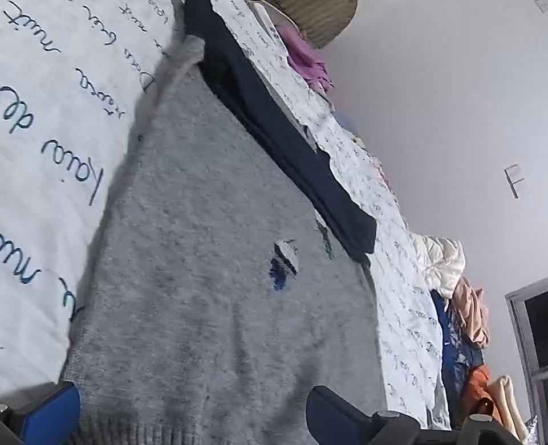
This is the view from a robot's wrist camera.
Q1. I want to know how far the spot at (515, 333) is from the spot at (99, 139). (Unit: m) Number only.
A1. 2.56

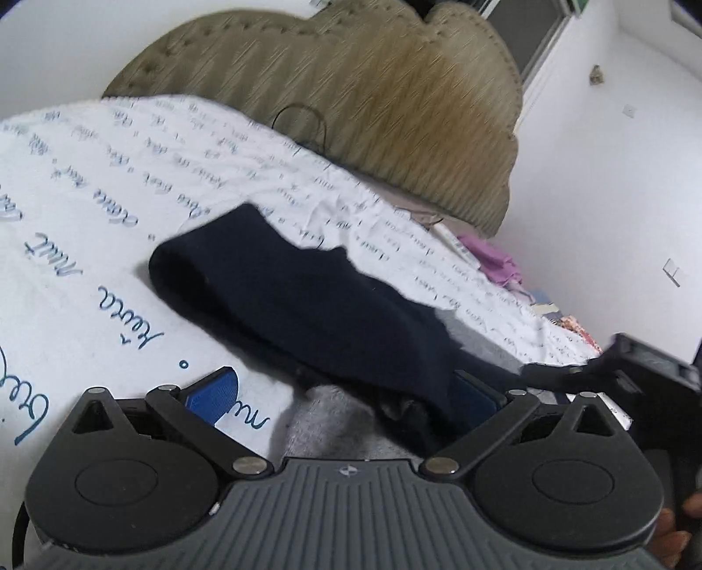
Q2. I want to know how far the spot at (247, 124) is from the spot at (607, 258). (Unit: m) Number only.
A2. 2.03

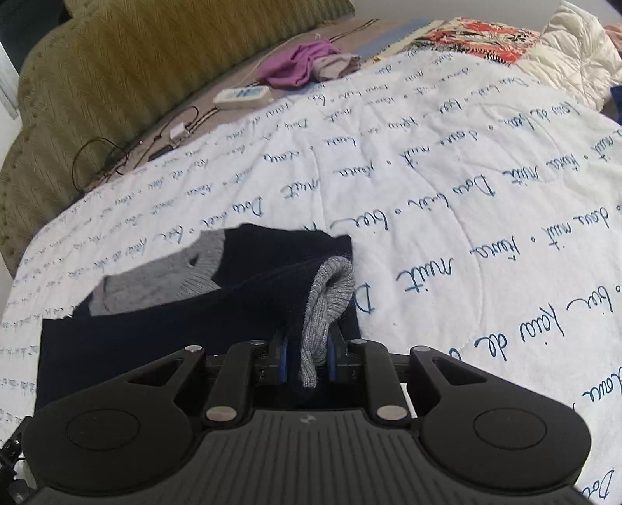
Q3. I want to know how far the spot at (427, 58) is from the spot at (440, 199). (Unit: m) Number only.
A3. 0.33

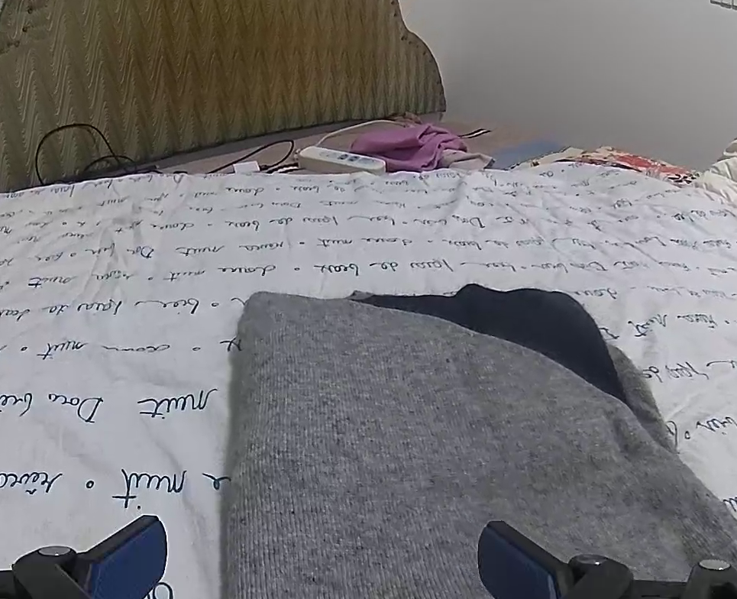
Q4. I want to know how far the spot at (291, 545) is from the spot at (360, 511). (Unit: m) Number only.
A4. 0.03

